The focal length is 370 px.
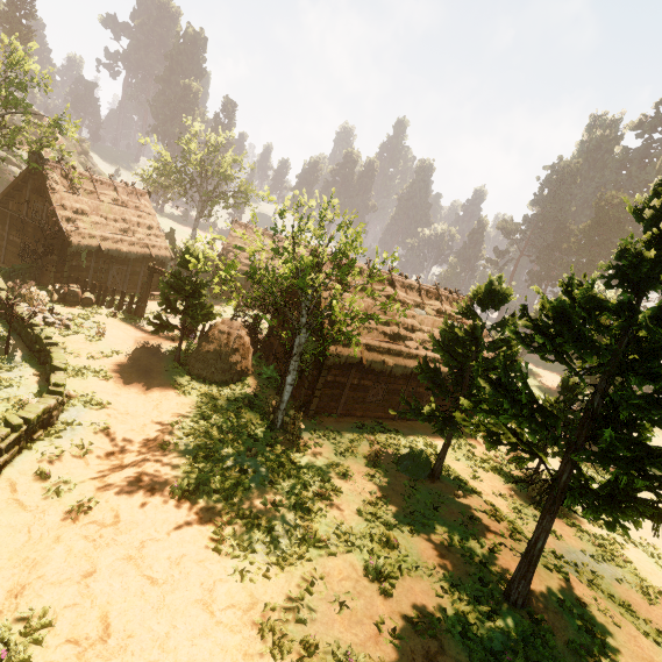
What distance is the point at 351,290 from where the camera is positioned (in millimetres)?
20661

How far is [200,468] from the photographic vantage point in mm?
12993

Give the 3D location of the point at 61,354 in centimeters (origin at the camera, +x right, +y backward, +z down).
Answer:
(-1091, -1537, 95)

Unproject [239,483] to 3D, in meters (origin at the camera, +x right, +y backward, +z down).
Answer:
(-3.07, -12.67, 5.12)

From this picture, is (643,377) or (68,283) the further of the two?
(68,283)

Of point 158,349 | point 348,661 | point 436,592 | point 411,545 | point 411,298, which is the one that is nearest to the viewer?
point 348,661

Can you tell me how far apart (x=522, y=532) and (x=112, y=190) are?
1315 inches

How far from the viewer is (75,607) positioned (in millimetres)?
7825

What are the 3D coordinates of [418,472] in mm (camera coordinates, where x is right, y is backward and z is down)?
(3720, -15798, 6022)

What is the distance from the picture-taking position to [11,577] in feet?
27.4

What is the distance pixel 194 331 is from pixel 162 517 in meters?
14.6

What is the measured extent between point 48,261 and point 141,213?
25.8 feet

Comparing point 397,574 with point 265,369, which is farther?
point 265,369

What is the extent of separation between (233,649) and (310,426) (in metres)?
10.3

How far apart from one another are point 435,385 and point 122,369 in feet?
48.6

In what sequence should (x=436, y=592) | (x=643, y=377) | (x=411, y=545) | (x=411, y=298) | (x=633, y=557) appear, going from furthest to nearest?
(x=411, y=298) > (x=633, y=557) > (x=411, y=545) > (x=436, y=592) > (x=643, y=377)

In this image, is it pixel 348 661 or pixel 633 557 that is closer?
pixel 348 661

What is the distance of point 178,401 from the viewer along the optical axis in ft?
55.2

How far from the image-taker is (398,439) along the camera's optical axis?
62.5 ft

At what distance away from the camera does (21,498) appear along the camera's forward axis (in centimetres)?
1014

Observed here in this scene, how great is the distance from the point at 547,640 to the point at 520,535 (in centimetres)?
425

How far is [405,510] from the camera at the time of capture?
13548 millimetres

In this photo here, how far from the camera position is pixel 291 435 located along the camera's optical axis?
1586 cm
